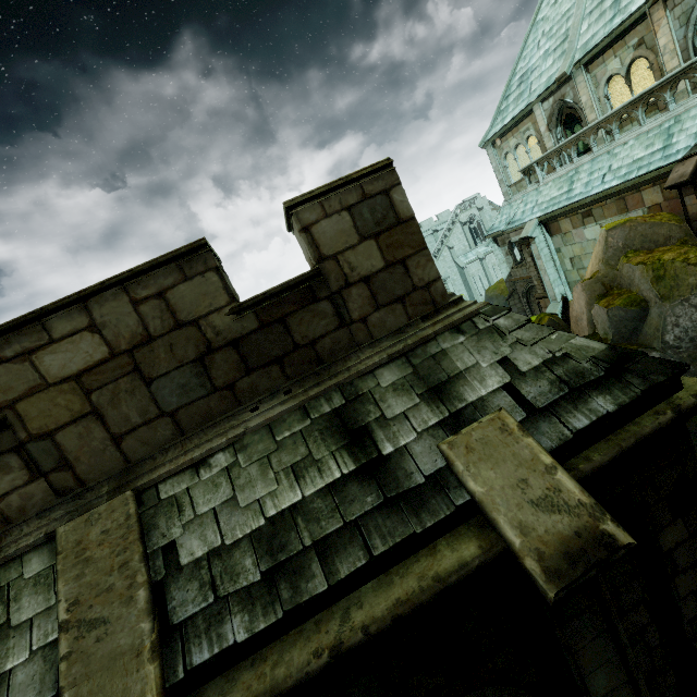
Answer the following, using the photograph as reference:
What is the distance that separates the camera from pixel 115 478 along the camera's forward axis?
3.79 metres

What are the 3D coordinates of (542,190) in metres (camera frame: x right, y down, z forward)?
(9.74, -7.94, 17.45)

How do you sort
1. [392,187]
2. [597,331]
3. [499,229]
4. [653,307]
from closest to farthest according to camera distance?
[392,187] → [653,307] → [597,331] → [499,229]

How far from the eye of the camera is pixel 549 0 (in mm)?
18719

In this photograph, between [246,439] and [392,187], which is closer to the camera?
[246,439]

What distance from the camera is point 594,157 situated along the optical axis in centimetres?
1464

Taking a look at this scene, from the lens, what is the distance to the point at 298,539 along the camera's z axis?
3.26m

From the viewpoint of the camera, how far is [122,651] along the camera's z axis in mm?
2939

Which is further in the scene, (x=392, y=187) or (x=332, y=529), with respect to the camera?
(x=392, y=187)

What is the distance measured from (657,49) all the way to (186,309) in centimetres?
1976

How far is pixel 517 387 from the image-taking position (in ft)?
12.4

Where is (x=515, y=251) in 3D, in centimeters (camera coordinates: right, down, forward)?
(2653, -1547, 5531)

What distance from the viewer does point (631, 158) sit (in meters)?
13.0

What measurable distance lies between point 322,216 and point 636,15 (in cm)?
1822

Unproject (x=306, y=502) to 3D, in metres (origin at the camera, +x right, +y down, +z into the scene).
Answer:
(-0.41, 1.52, 3.45)

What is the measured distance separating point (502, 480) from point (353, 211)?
3.25 meters

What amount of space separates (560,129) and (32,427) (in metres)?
23.7

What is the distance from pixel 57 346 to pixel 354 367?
3.15 meters

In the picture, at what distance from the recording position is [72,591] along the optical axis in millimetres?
3225

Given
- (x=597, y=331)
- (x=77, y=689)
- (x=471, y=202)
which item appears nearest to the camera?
(x=77, y=689)

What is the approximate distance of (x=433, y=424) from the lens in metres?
3.68

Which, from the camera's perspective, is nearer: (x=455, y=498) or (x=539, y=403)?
(x=455, y=498)

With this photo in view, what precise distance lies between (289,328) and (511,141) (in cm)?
2353
